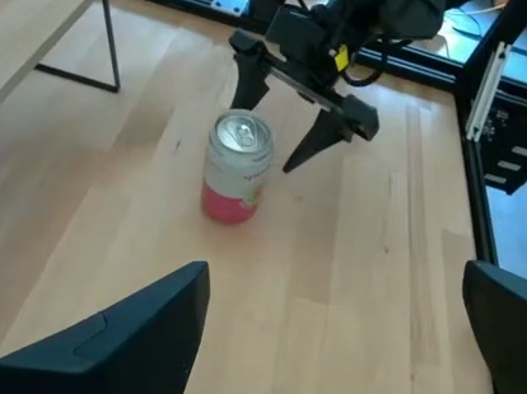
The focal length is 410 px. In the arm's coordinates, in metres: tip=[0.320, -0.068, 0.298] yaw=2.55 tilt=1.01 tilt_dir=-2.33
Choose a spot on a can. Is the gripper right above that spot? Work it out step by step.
Can: pixel (237, 164)
Where the gripper would land: below the image
Gap right in the image ≈ -0.013 m
Gap up in the image ≈ 0.212 m
Image right, in the arm's axes = (cos(yaw), sin(yaw)) = (cos(2.55), sin(2.55)) = (-0.830, 0.558)
Image up, in the arm's axes = (-sin(yaw), cos(yaw)) = (-0.558, -0.830)
Move = gap right × image right + gap up × image up = -0.013 × (-0.830, 0.558) + 0.212 × (-0.558, -0.830) = (-0.108, -0.183) m
New position = tip + move = (0.320, -0.068) + (-0.108, -0.183) = (0.212, -0.251) m
Distance to move = √((-0.108)² + (-0.183)²) = 0.212 m
Lined up (within 0.02 m)? 0.212 ≥ 0.02, so no
